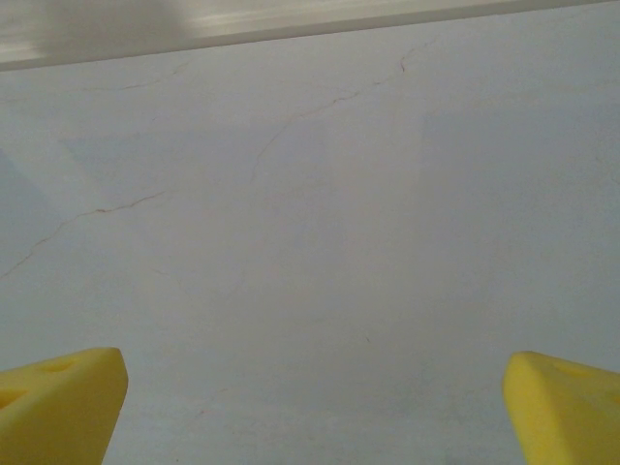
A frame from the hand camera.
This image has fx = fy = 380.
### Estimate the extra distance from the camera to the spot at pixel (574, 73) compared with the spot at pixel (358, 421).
11.8 cm.

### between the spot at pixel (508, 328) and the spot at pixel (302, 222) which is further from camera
The spot at pixel (302, 222).

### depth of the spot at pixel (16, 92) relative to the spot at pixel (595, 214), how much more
21.4 cm.

